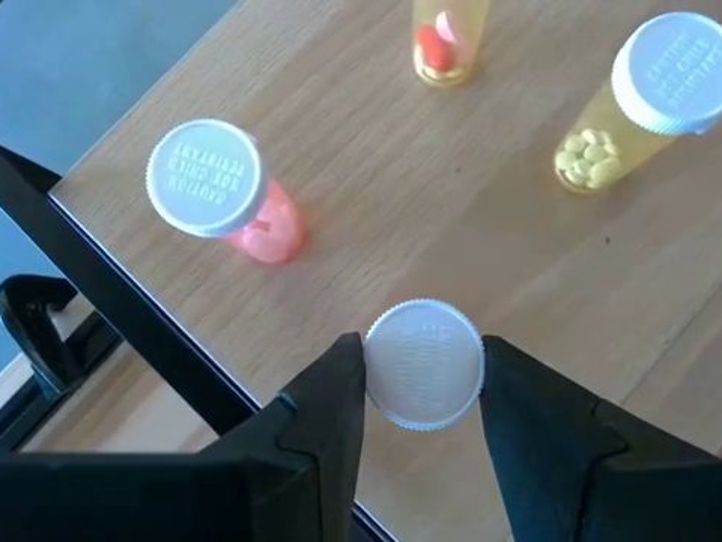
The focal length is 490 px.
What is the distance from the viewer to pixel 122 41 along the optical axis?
1283mm

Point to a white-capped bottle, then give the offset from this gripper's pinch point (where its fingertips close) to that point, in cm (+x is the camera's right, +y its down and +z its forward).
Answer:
(421, 365), offset (-0.3, -0.1, -1.0)

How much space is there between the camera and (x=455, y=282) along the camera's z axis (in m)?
0.162

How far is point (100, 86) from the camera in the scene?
1270 mm

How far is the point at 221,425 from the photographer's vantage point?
130mm

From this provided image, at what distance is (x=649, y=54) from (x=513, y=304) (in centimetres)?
8.2

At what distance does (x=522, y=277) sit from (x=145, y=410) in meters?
0.264

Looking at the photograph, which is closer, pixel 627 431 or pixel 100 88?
pixel 627 431

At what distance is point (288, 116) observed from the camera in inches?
6.93

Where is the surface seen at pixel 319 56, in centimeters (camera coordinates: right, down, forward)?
(-1.5, -7.8, 17.8)

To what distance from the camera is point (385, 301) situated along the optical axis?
16.3 cm

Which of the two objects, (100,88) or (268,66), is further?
(100,88)

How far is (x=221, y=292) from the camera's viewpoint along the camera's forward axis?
169 millimetres

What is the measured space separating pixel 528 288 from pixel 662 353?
0.156 ft

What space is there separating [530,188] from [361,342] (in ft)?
0.314

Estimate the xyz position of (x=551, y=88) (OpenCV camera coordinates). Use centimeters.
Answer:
(6.7, -6.4, 16.8)

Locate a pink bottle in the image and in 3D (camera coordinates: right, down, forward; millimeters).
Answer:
[220, 188], at (-31, -18, 111)

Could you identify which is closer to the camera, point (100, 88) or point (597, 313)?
point (597, 313)

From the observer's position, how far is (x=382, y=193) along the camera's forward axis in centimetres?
16.9
